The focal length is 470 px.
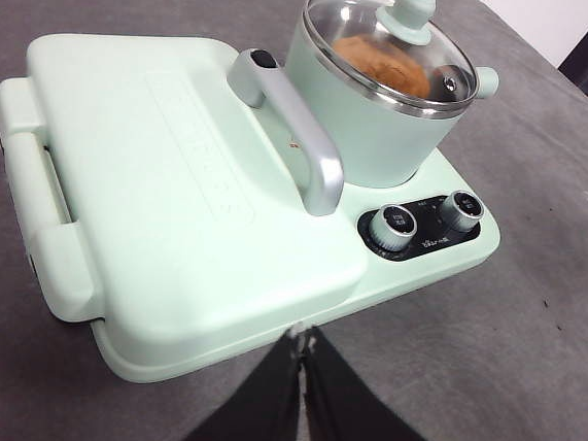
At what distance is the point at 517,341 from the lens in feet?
1.393

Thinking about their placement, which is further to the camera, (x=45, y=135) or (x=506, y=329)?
(x=506, y=329)

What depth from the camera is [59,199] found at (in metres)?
0.279

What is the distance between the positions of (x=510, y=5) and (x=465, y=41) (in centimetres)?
39.8

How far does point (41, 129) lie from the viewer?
0.301 meters

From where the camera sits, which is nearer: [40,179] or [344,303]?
[40,179]

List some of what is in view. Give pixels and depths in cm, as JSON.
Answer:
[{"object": "orange-brown potato", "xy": [379, 67], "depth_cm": 38.0}, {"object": "lid", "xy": [389, 44], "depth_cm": 37.6}, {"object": "steamer", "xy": [372, 117], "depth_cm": 35.0}]

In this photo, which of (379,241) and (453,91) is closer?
(379,241)

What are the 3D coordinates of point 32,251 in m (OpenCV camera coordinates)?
(-0.142, 0.017, 0.259)

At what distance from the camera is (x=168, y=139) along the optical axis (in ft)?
1.036

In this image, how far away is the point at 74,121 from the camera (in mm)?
300

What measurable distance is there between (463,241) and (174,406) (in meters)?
0.264

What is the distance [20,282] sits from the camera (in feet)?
1.027

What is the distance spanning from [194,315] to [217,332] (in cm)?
1.7

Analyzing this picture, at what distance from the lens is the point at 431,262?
37.0 centimetres

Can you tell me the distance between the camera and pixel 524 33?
123.8cm

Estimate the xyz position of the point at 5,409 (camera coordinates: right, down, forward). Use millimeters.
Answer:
(-162, 107, 265)

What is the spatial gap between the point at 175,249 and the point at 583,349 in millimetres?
406
